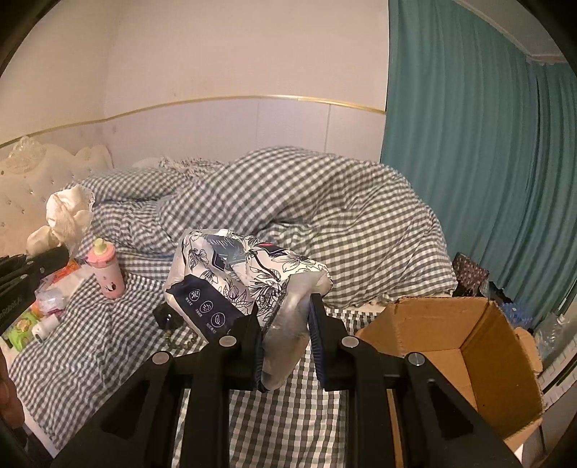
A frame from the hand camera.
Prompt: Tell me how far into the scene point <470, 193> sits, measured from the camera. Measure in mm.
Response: Roughly 1244 millimetres from the viewpoint.

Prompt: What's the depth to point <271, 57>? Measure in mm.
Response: It's about 958 millimetres away.

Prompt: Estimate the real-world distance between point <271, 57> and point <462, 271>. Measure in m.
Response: About 2.091 metres.

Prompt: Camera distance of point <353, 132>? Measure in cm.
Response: Around 112.9 centimetres.

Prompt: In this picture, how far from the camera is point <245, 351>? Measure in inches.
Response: 2.9 inches or so.

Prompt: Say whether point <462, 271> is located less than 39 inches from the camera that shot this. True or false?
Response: false

